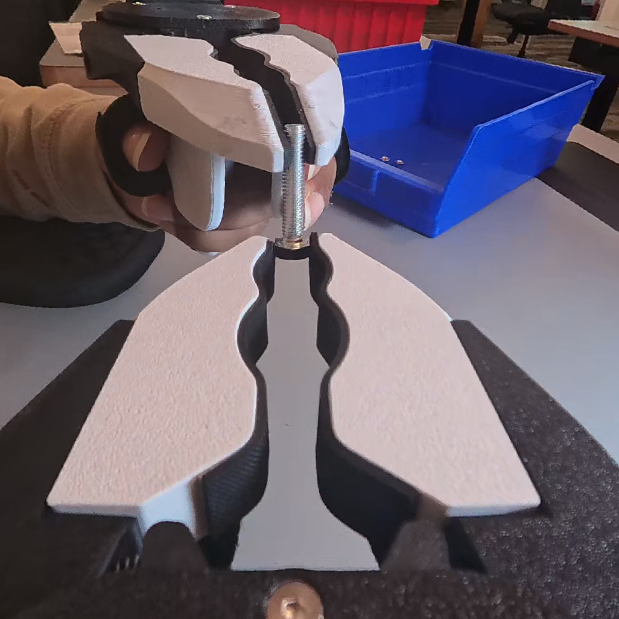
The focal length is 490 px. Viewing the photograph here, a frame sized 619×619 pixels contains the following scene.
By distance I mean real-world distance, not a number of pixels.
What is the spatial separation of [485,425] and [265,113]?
3.42 inches

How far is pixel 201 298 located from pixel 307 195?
0.261 feet

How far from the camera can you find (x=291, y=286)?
34.6 cm

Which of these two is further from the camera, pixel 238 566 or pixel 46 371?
pixel 46 371

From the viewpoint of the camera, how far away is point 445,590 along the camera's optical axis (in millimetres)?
54

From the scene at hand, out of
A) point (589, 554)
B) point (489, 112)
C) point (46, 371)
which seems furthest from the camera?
point (489, 112)

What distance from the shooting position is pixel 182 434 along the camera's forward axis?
0.242 ft

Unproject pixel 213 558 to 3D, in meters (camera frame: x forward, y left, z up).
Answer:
(0.202, 0.039, -0.098)

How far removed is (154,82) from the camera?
5.09 inches

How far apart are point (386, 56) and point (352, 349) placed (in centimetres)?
56.5

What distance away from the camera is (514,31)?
3.653m

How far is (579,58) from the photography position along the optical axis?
2013mm

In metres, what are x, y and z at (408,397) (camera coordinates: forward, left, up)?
(0.081, -0.016, -0.014)

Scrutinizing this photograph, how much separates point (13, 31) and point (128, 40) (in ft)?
3.670

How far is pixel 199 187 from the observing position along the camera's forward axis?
156mm

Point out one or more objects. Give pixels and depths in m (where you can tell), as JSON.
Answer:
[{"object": "nut", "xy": [291, 245], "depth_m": 0.127}, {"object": "blue bin", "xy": [461, 125]}, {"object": "desk", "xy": [593, 351], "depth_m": 0.320}, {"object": "bolt", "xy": [293, 180], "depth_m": 0.120}]

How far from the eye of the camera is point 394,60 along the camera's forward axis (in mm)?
568
